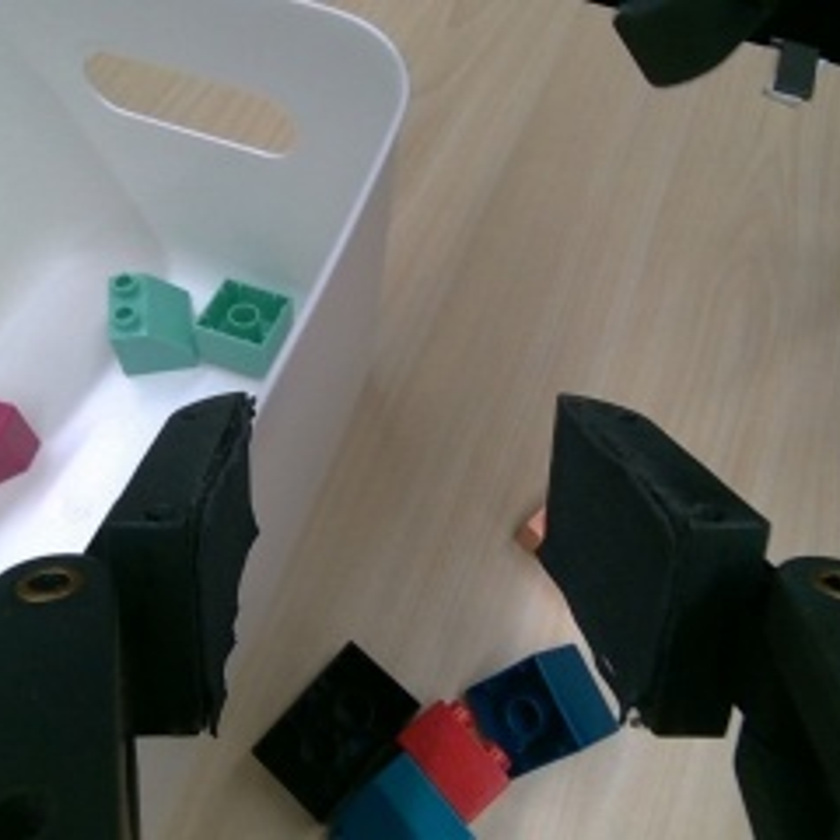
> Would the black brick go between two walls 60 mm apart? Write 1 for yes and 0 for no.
1
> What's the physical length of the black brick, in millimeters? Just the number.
46
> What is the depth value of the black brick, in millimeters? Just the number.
248
